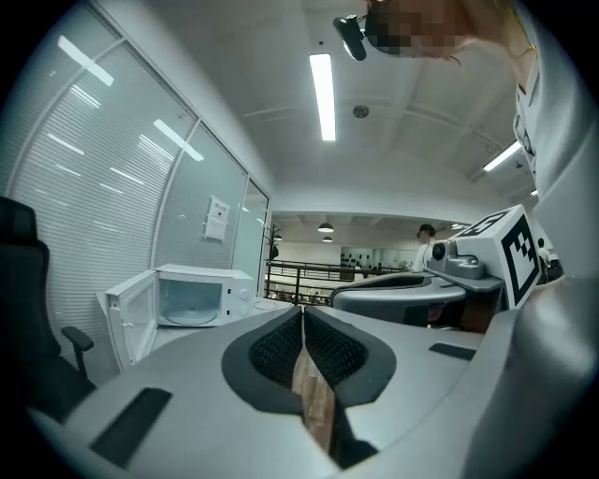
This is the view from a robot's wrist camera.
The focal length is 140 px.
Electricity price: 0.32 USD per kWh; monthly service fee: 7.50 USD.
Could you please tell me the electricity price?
0.32 USD per kWh

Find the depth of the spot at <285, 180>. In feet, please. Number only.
9.8

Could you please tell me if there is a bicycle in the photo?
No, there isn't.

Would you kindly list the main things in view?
Gripper jaws, microwave, office chair, glass partition, ceiling lights, railing, black-and-white marker, people

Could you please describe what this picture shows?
A wide-angle view over a gripper with dark, textured jaws shows an open white microwave beside a glass partition, with a person partly visible at the upper right in a bright indoor space.

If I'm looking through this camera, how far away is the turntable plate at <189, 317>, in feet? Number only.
1.7

